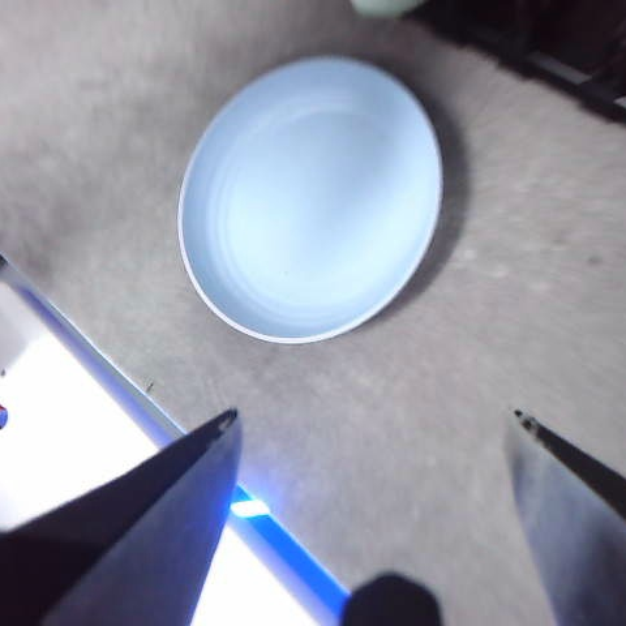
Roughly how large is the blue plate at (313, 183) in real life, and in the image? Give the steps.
True size ≈ 19.9 cm
Edges: (244, 332), (376, 68)
Size in the image = √((376 − 244)² + (332 − 68)²) = 295 px
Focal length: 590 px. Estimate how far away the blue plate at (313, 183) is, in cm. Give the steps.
Depth = focal length × true size / size in the image = 590 × 19.9 / 295 = 39.8 cm
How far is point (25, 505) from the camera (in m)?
0.467
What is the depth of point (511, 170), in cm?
37.7
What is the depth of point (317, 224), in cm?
41.7
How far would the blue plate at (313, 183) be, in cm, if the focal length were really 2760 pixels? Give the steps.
Depth = focal length × true size / size in the image = 2760 × 19.9 / 295 = 186.2 cm
